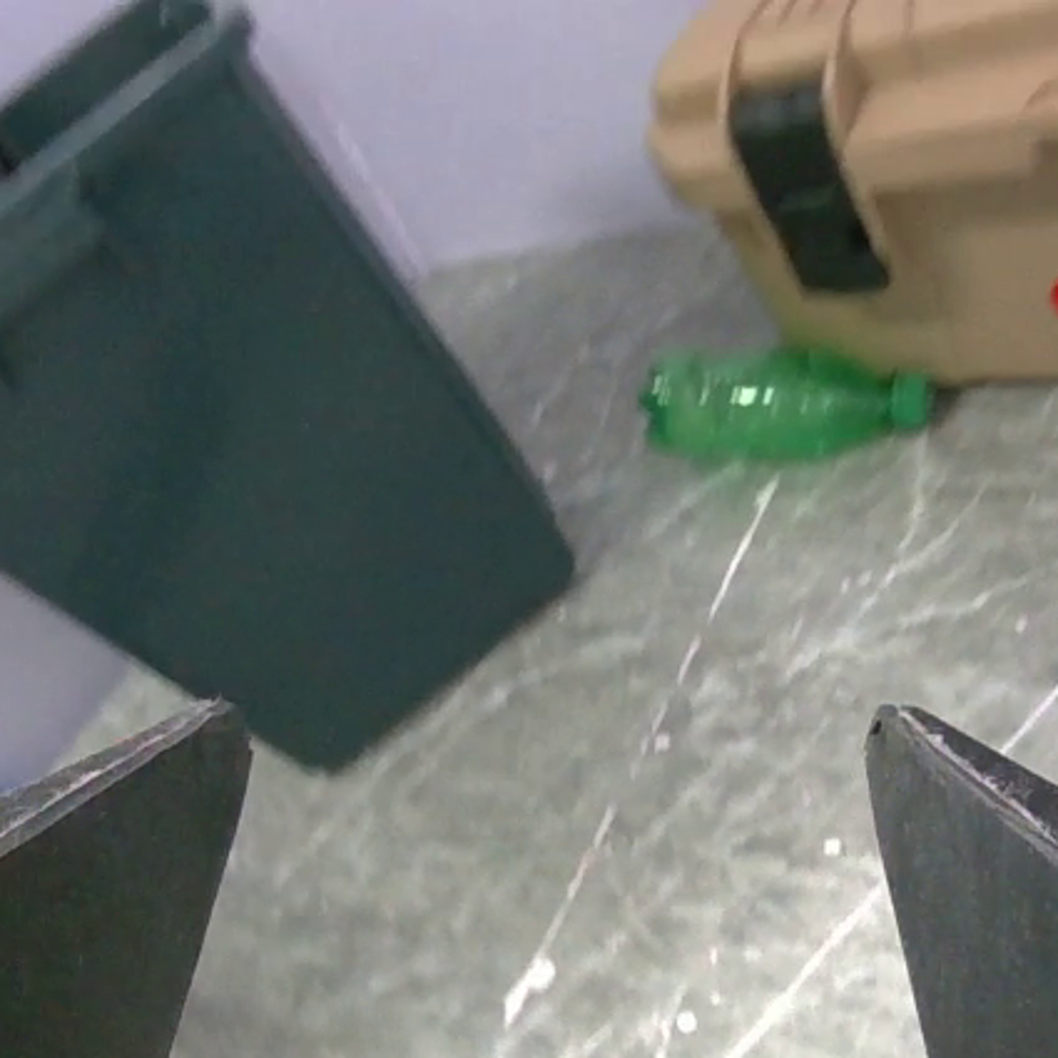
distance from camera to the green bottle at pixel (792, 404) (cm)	59.6
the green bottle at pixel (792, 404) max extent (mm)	160
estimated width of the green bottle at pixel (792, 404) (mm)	61
